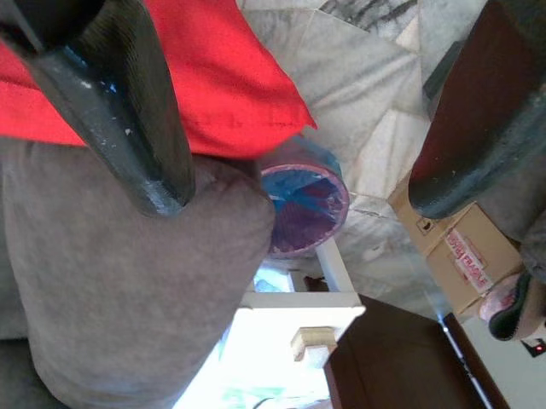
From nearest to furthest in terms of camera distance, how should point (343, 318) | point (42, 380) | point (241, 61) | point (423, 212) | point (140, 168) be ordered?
point (140, 168), point (423, 212), point (241, 61), point (42, 380), point (343, 318)

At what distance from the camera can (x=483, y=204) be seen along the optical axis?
2.066 ft

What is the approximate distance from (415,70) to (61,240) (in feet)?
2.78

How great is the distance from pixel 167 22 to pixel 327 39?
54.2 centimetres

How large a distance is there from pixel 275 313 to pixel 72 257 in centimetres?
60.1

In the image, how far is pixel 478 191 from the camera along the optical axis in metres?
0.08

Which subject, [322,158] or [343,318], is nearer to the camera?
[322,158]

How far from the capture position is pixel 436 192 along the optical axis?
0.09 m

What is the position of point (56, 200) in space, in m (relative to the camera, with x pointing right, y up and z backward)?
(-0.189, 0.007, -0.286)

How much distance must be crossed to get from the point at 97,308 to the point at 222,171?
19.6cm

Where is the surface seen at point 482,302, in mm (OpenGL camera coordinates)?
(494, -225, -793)

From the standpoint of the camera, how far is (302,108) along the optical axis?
14.98 inches

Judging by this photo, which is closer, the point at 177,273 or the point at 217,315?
the point at 177,273

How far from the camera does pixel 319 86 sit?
0.83 meters

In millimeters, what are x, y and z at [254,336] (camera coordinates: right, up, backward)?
(-57, -343, -900)

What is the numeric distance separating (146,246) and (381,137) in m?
0.82

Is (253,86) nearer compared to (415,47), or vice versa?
(253,86)

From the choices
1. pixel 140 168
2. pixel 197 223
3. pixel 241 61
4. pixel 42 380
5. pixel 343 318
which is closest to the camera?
pixel 140 168

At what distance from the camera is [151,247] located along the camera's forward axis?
0.979ft

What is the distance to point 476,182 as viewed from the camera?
2.97 inches

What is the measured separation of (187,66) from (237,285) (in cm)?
22.8

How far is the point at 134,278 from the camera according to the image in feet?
1.04

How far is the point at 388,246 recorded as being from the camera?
1325 millimetres
